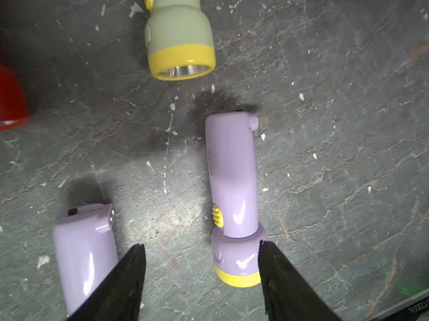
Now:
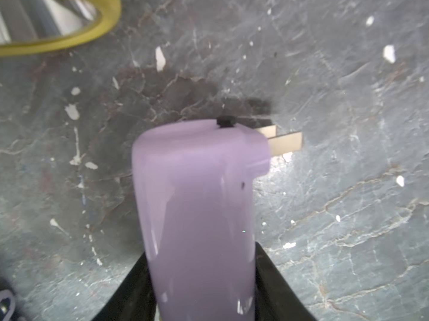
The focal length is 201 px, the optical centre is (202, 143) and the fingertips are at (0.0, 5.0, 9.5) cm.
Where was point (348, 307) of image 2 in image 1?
[299, 239]
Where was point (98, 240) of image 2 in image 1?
[168, 176]
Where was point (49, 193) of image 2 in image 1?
[151, 146]
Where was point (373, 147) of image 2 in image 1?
[300, 137]
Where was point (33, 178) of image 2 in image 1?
[145, 137]
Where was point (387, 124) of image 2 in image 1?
[305, 126]
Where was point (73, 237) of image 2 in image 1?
[156, 173]
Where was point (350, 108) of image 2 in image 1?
[289, 117]
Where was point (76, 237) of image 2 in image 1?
[157, 173]
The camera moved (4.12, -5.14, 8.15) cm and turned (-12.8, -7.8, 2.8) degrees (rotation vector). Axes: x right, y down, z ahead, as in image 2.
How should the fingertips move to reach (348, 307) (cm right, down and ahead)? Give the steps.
Same point in image 1: (299, 239)
Lens distortion: small
Without the rotation = (299, 239) rotated by (12.8, 7.8, -2.8) degrees = (330, 188)
Shift in y = 188 − 307 = -119 px
Pixels from centre = 188 − 143 = 45 px
Depth = (focal length × move down − pixels from centre × move ahead) ÷ shift = (201 × (-5.14) − 45 × 8.15) ÷ (-119) = (-1033.14 − 366.75) ÷ (-119) = -1399.89 ÷ (-119) = 11.8 cm
Right of the camera ≈ 8.6 cm
Down from the camera ≈ 9.1 cm
From the fingertips = (right, down, depth) − fingertips = (8.6, 9.1, 11.8) − (0.0, 5.0, 9.5) = (8.6, 4.1, 2.3) cm
Between the fingers? no
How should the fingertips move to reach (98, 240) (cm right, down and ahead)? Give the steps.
Same point in image 1: (168, 176)
Lens distortion: small
Without the rotation = (168, 176) rotated by (12.8, 7.8, -2.8) degrees = (197, 132)
Shift in y = 132 − 240 = -108 px
Pixels from centre = 132 − 143 = -11 px
Depth = (focal length × move down − pixels from centre × move ahead) ÷ shift = (201 × (-5.14) − (-11) × 8.15) ÷ (-108) = (-1033.14 − (-89.65)) ÷ (-108) = -943.49 ÷ (-108) = 8.7 cm
Right of the camera ≈ -4.6 cm
Down from the camera ≈ 4.0 cm
From the fingertips = (right, down, depth) − fingertips = (-4.6, 4.0, 8.7) − (0.0, 5.0, 9.5) = (-4.6, -1.0, -0.8) cm
Between the fingers? maybe
